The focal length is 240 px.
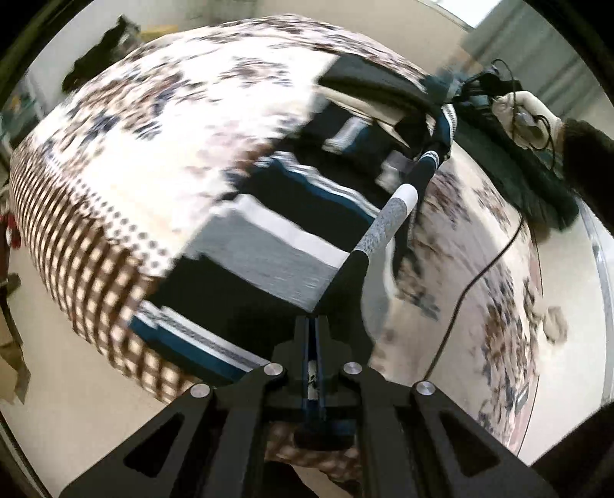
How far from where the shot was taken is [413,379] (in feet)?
0.99

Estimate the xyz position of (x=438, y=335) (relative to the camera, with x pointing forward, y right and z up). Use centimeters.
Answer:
(34.4, 22.4, -13.2)

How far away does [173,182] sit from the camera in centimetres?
29.5

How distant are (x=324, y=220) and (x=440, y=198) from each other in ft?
1.11

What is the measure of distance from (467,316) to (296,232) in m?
0.38

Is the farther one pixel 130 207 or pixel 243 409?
pixel 130 207

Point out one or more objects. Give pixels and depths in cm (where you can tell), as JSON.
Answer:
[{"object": "black cable", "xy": [477, 276]}, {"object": "striped sweater", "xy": [268, 237], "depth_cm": 30.6}, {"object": "flowered bedspread", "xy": [134, 126], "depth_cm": 30.6}]

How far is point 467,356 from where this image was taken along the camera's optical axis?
0.35m

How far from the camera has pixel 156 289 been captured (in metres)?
0.24

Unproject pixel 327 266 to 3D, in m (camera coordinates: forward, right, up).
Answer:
(0.318, 0.027, -0.010)

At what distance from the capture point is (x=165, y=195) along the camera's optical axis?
0.934ft

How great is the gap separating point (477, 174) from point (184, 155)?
2.740 feet

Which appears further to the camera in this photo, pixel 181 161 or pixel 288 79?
pixel 288 79

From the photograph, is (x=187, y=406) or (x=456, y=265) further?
(x=456, y=265)

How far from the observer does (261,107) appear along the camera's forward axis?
0.41 meters

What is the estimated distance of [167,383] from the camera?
0.21 meters

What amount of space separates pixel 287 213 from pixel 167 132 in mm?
275

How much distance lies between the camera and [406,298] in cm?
34.9
